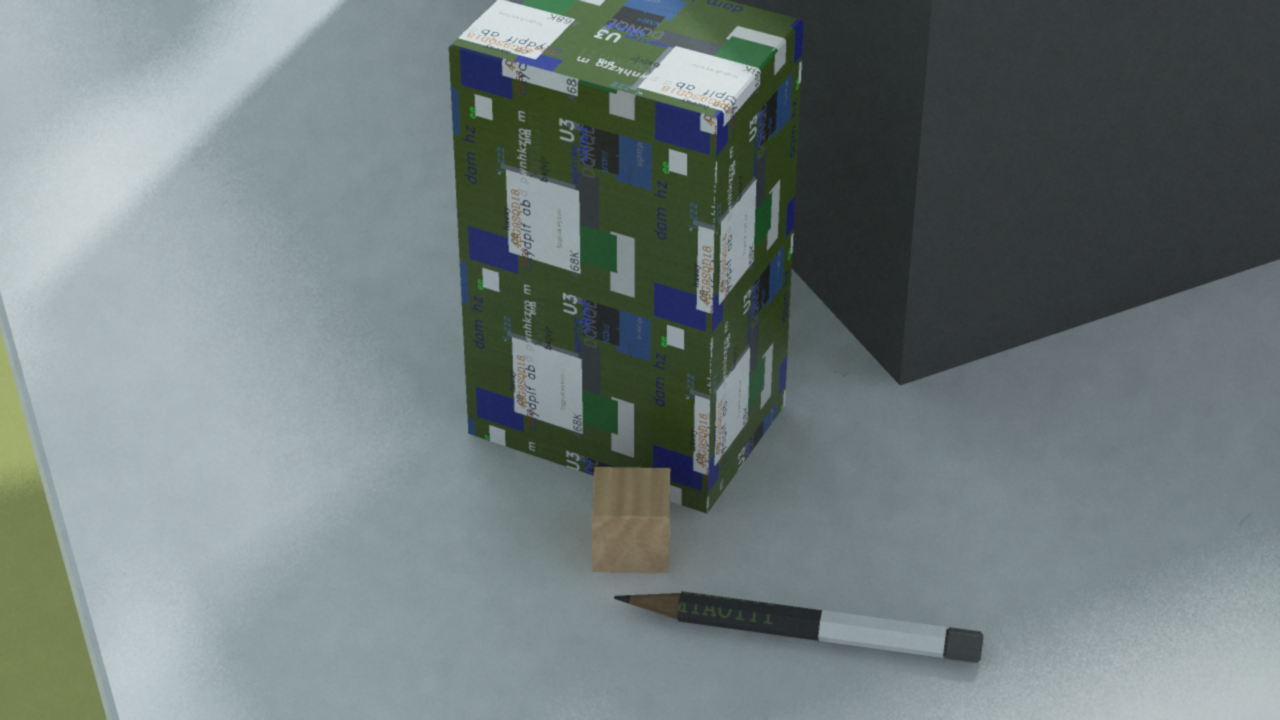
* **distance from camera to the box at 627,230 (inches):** 32.1
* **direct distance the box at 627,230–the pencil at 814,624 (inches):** 5.4
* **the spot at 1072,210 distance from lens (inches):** 36.1
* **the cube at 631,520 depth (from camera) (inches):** 32.9
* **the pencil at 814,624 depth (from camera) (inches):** 32.3
